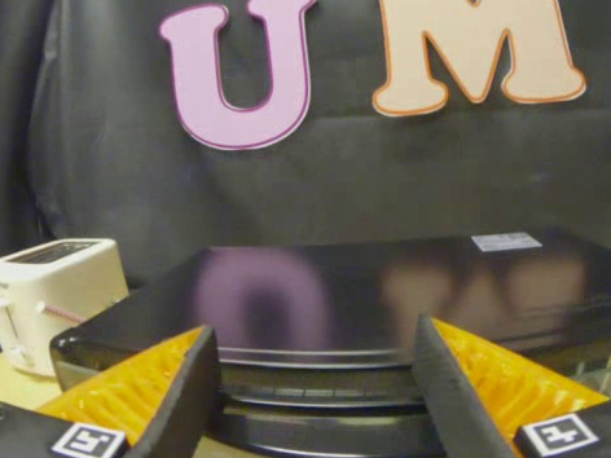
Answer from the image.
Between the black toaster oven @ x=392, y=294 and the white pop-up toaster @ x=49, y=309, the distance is 338 millimetres.
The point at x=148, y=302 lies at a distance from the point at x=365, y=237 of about 453 millimetres.
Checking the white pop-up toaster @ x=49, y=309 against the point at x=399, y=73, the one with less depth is the white pop-up toaster @ x=49, y=309.
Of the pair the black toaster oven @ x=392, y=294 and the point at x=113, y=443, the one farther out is the black toaster oven @ x=392, y=294.
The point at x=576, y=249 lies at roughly 262 millimetres from the camera.
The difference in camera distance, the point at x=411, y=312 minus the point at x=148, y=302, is -38 millimetres.
